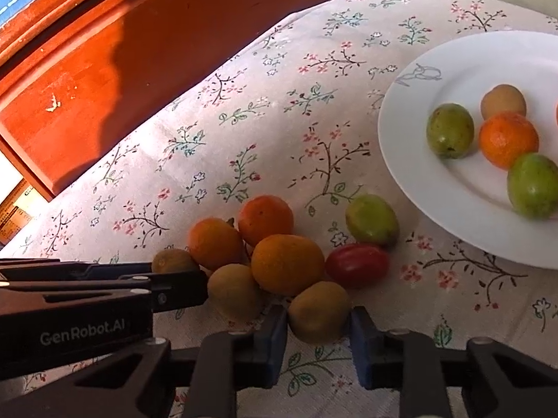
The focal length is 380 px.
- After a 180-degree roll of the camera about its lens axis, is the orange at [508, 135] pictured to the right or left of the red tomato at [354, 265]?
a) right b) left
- b) left
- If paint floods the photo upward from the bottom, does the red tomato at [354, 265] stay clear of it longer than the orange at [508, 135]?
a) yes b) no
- b) no
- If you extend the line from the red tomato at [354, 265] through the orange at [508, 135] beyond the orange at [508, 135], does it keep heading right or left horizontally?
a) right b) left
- a) right
